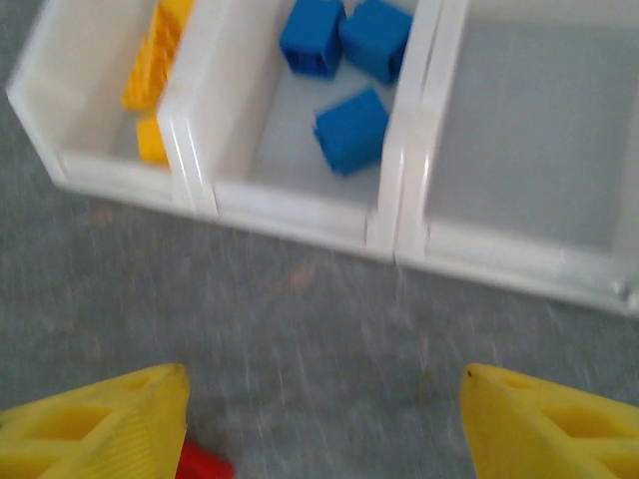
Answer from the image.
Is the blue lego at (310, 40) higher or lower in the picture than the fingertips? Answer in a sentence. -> The blue lego at (310, 40) is higher in the picture.
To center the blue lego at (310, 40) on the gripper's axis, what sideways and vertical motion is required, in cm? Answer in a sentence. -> It's 0.9 centimetres to the left and 7.6 centimetres up in the gripper's frame.
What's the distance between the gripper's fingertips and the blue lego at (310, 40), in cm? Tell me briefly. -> Estimated at 21.7 centimetres.
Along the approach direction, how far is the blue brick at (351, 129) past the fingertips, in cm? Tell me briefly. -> About 15.8 centimetres.
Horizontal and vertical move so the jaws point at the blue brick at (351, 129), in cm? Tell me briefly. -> Adjust 1.6 centimetres to the right and 3.0 centimetres up.
